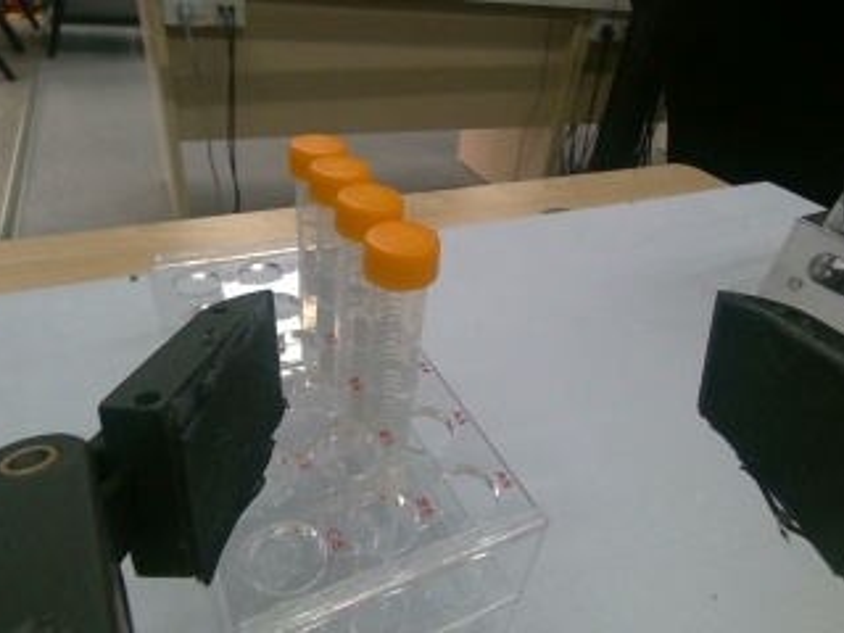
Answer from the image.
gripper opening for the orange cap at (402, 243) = 1.9 centimetres.
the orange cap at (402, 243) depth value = 15.1 centimetres.
